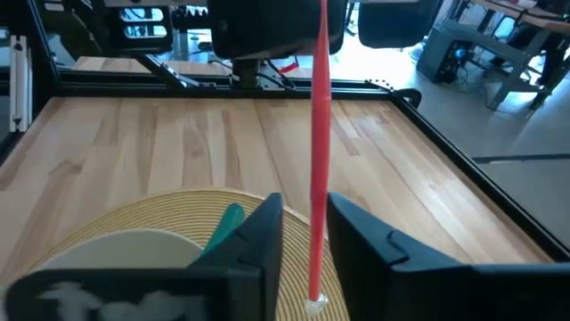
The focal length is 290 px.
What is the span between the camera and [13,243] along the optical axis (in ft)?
1.008

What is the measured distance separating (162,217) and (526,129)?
334.1cm

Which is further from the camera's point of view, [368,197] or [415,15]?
[368,197]

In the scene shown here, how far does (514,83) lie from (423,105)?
95.9cm

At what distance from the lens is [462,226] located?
42.6 cm

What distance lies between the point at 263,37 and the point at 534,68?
3.884 m

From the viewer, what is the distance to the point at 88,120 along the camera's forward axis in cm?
48.7

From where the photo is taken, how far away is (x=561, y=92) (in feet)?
11.602

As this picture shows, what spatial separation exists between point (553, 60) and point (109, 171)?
389.1 centimetres

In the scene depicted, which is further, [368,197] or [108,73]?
[108,73]

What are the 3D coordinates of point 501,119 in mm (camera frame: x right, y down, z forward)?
(2095, -378, 2754)

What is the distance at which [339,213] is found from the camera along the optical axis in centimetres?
8.8

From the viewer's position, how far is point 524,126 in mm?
2697

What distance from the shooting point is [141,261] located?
27.3cm

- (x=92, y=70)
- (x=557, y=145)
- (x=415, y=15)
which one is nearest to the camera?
(x=415, y=15)

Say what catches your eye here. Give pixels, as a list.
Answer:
- thin red plastic utensil (318,152)

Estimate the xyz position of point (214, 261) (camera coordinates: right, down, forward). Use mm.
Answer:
(-14, 21, 60)

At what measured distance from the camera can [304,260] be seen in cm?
34.1
